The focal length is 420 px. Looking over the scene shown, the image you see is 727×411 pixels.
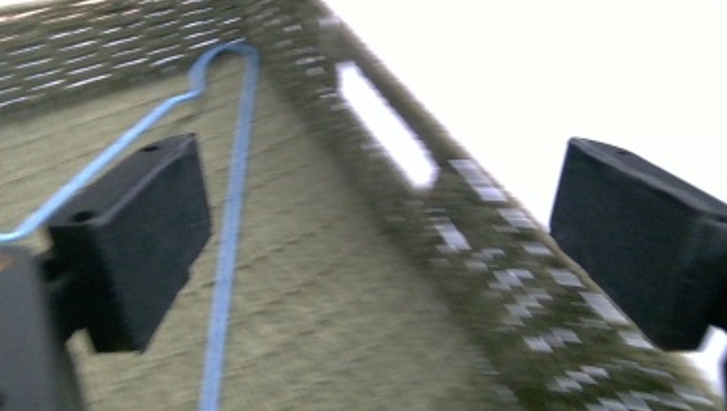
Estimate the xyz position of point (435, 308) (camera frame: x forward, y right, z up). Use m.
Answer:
(0.235, 0.040, -0.057)

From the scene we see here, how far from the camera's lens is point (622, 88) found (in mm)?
414

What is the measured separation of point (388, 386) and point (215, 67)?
0.854 feet

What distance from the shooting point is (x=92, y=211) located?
6.6cm

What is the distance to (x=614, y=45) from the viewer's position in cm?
45.6

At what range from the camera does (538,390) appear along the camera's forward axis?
0.633 ft

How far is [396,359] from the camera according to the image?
222 mm

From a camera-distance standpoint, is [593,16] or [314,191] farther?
[593,16]

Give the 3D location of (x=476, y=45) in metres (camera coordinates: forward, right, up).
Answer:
(0.415, 0.111, 0.158)

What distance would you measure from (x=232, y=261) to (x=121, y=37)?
0.18 meters

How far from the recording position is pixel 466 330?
0.739ft

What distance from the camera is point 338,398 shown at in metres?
0.21

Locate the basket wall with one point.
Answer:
(490, 277)

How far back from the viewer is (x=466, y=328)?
0.23 meters

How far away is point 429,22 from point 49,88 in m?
0.33

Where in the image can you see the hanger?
(232,207)

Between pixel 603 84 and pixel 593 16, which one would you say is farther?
pixel 593 16

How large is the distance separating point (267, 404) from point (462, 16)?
40.8 centimetres

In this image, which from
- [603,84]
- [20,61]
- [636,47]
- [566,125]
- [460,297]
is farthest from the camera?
[636,47]
